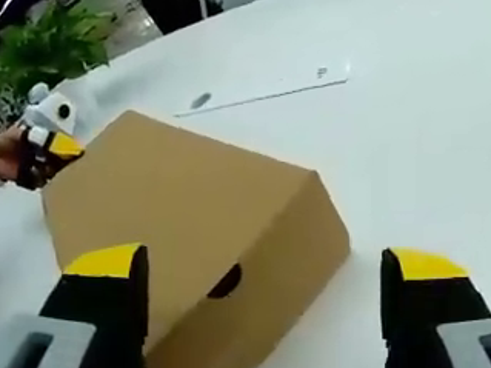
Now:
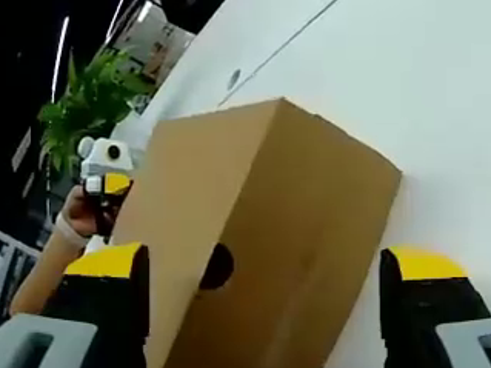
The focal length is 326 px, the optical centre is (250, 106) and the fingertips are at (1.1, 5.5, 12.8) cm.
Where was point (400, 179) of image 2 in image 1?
[350, 250]
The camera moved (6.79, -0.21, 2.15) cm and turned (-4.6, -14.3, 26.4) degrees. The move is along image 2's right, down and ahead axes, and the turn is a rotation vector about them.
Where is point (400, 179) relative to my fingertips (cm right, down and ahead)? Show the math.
In image 1: (350, 250)
Lens distortion: too large to triangulate
Estimated depth ≈ 15.2 cm
Right of the camera ≈ 7.7 cm
Down from the camera ≈ 3.7 cm
Offset = (right, down, depth) − fingertips = (7.7, 3.7, 15.2) − (1.1, 5.5, 12.8) = (6.6, -1.8, 2.4) cm
Would closing now pinch that exact spot? no
